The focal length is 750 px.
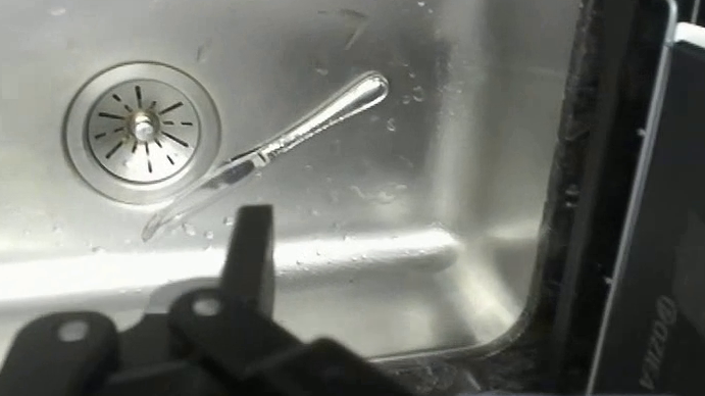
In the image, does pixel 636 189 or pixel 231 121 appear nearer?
pixel 636 189

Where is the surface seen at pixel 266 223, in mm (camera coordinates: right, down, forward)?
(-17, 5, 151)

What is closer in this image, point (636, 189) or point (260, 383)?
point (260, 383)

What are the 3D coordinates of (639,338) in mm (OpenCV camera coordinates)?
(168, 82, 450)

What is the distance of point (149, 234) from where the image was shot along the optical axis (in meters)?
0.597

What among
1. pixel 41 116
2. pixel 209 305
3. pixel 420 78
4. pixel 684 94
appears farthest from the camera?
pixel 420 78

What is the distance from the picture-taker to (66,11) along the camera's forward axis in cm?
50.3

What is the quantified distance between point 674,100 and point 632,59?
36 millimetres

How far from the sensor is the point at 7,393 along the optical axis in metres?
0.096

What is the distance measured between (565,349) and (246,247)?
0.427 metres

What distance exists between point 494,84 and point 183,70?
238 millimetres

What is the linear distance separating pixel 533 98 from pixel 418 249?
0.183 meters

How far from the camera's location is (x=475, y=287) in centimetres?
62.1

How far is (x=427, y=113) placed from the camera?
611 mm

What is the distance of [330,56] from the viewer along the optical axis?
568mm

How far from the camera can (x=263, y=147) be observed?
1.932 ft

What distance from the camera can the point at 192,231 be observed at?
1.989ft

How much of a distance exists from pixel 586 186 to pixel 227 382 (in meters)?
0.416

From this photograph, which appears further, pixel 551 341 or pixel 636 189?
pixel 551 341

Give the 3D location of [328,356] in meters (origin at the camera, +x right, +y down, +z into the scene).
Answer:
(-0.003, 0.020, 0.097)

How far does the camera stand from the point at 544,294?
0.543 meters

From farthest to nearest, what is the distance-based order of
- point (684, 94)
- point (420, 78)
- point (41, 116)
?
1. point (420, 78)
2. point (41, 116)
3. point (684, 94)

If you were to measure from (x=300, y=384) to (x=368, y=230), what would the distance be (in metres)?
0.556
